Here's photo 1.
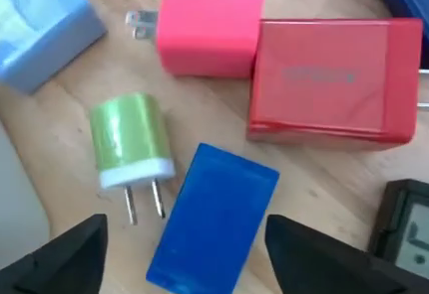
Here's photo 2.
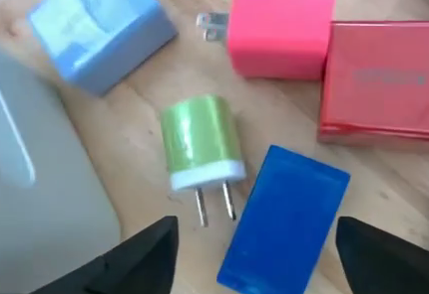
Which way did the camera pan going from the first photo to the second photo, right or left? left
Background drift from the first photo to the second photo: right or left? right
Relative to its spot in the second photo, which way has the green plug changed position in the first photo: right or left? left
